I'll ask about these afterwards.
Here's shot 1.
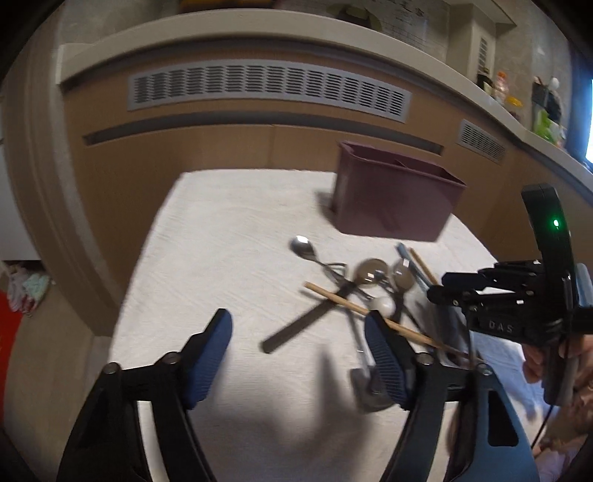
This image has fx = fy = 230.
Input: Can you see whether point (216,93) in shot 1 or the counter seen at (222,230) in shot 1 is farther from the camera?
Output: Point (216,93) in shot 1
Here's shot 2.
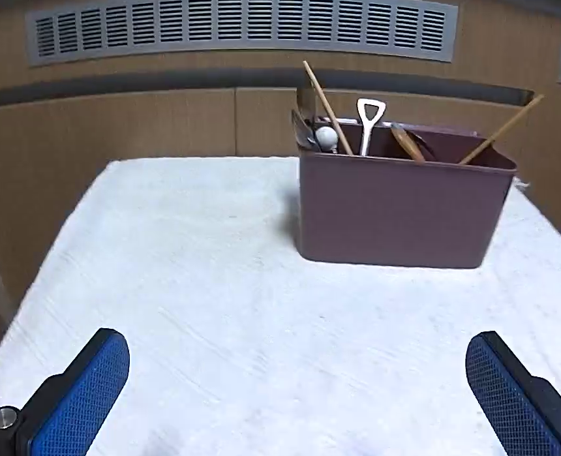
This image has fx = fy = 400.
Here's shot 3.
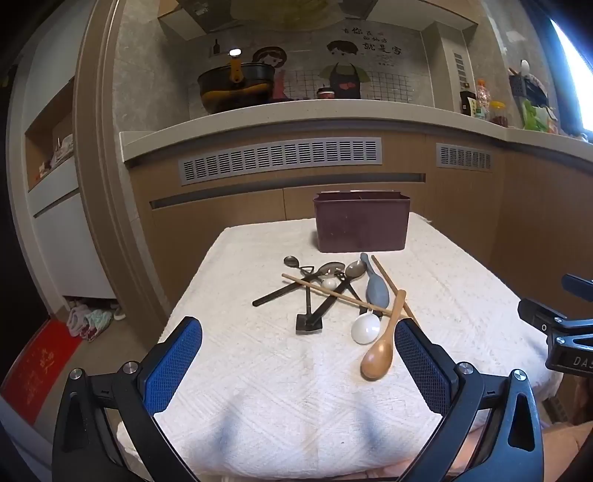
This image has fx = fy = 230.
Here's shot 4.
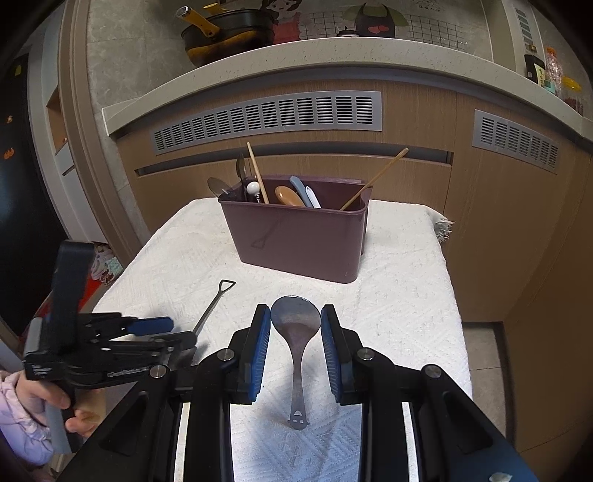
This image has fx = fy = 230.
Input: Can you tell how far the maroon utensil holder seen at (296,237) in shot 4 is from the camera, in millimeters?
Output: Around 266 millimetres
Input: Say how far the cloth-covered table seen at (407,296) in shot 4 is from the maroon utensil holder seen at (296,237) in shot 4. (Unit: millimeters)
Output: Around 156 millimetres
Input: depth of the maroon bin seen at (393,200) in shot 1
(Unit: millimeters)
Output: Around 265 millimetres
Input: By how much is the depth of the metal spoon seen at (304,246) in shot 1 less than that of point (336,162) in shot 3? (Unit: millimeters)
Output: 333 millimetres
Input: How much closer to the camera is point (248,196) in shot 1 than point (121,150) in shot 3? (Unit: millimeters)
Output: 173 millimetres
